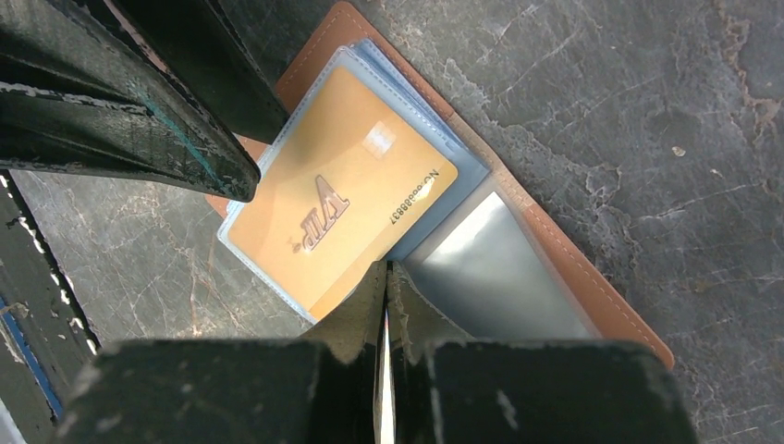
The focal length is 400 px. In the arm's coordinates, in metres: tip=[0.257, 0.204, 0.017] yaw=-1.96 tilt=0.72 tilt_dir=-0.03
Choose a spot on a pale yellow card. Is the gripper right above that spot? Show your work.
Pale yellow card: pixel (358, 175)
Going straight down, the gripper lands at: (394, 259)
Gap right in the picture ≈ -0.009 m
Gap up in the picture ≈ 0.034 m
Picture right, in the arm's axes = (cos(yaw), sin(yaw)) = (cos(-1.96), sin(-1.96)) = (-0.379, -0.925)
Picture up, in the arm's axes = (-sin(yaw), cos(yaw)) = (0.925, -0.379)
Move = gap right · picture right + gap up · picture up = -0.009 · (-0.379, -0.925) + 0.034 · (0.925, -0.379) = (0.035, -0.005) m
Target = tip + move = (0.257, 0.204) + (0.035, -0.005) = (0.292, 0.199) m
Length of the move = √(0.035² + (-0.005)²) = 0.035 m
Lined up (within 0.02 m)? 0.035 ≥ 0.02, so no
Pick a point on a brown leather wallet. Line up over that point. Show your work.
Brown leather wallet: pixel (344, 28)
Going straight down, the gripper lands at: (394, 259)
Gap right in the picture ≈ -0.018 m
Gap up in the picture ≈ 0.087 m
Picture right, in the arm's axes = (cos(yaw), sin(yaw)) = (cos(-1.96), sin(-1.96)) = (-0.379, -0.925)
Picture up, in the arm's axes = (-sin(yaw), cos(yaw)) = (0.925, -0.379)
Move = gap right · picture right + gap up · picture up = -0.018 · (-0.379, -0.925) + 0.087 · (0.925, -0.379) = (0.087, -0.016) m
Target = tip + move = (0.257, 0.204) + (0.087, -0.016) = (0.344, 0.188) m
Length of the move = √(0.087² + (-0.016)²) = 0.088 m
Lined up to begin with (within 0.02 m)? 0.088 ≥ 0.02, so no
